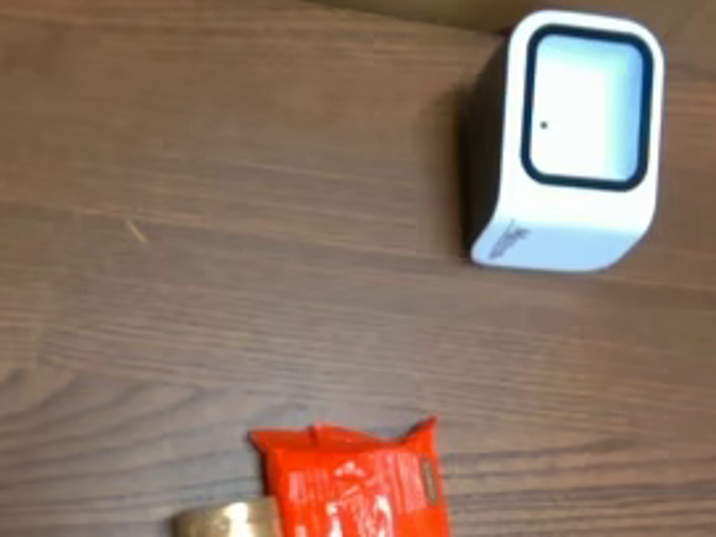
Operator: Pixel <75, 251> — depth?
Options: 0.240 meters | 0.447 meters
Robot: 0.447 meters
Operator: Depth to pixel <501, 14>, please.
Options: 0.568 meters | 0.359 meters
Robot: 0.568 meters
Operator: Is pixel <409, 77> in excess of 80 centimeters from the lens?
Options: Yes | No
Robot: No
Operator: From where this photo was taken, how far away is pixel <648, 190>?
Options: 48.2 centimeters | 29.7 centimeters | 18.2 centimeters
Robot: 48.2 centimeters
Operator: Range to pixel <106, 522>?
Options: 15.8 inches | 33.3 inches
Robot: 15.8 inches
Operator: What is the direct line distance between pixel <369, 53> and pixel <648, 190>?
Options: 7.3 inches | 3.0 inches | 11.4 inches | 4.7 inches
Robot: 7.3 inches
